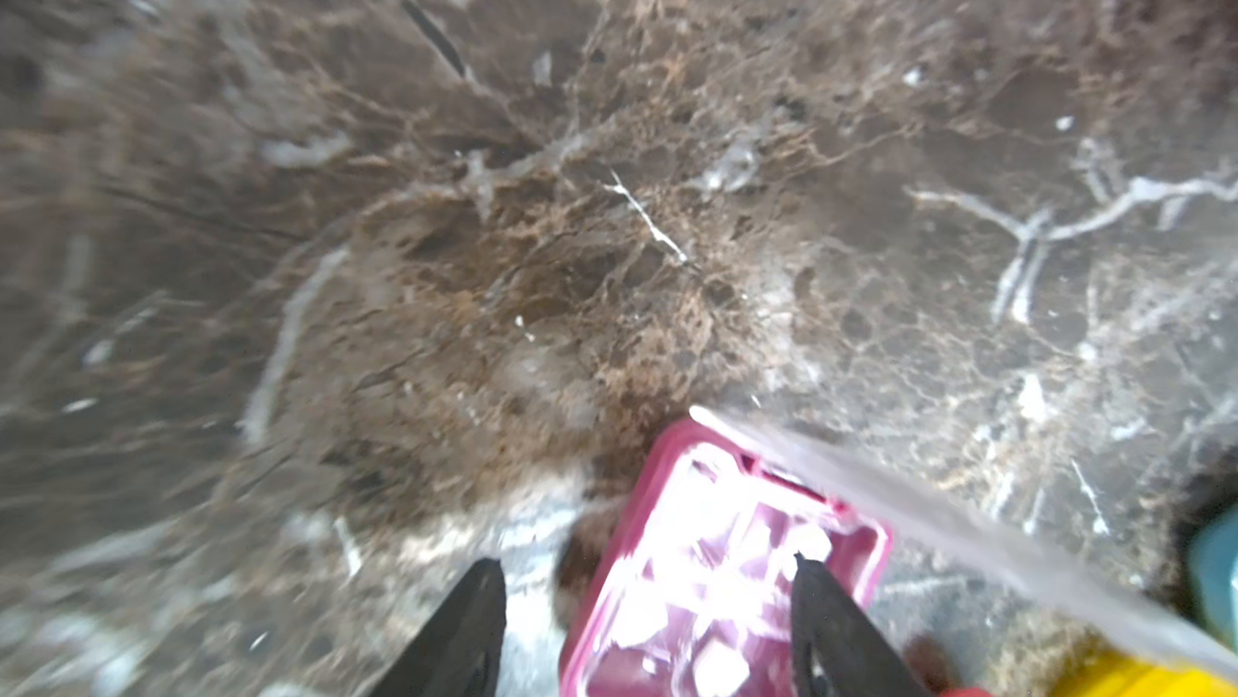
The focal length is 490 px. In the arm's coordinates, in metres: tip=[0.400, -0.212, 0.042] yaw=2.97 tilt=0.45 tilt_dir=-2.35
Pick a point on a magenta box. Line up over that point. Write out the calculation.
Magenta box: pixel (675, 658)
Going straight down, the gripper lands at: (629, 545)
Error right in the image ≈ 0.014 m
Error up in the image ≈ -0.035 m
Image right, in the arm's axes = (cos(yaw), sin(yaw)) = (cos(2.97), sin(2.97)) = (-0.985, 0.171)
Image up, in the arm's axes = (-sin(yaw), cos(yaw)) = (-0.171, -0.985)
Move = error right × image right + error up × image up = 0.014 × (-0.985, 0.171) + (-0.035) × (-0.171, -0.985) = (-0.008, 0.037) m
New position = tip + move = (0.400, -0.212) + (-0.008, 0.037) = (0.392, -0.175) m
Length of the move = √((-0.008)² + 0.037²) = 0.038 m
Lined up to begin with (within 0.02 m)? 0.038 ≥ 0.02, so no
